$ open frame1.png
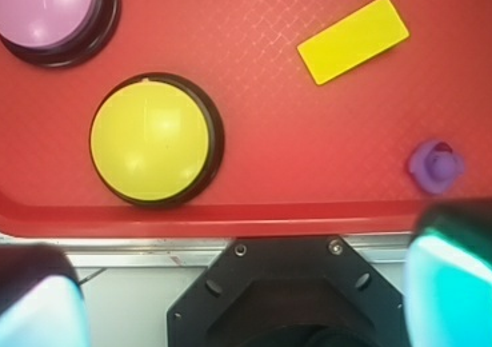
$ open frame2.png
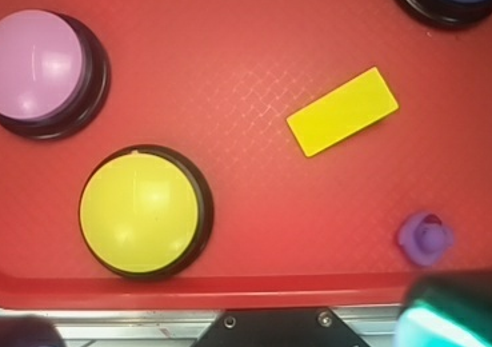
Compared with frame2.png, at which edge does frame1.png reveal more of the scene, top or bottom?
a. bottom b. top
a.
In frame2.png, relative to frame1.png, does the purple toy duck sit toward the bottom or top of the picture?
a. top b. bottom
b.
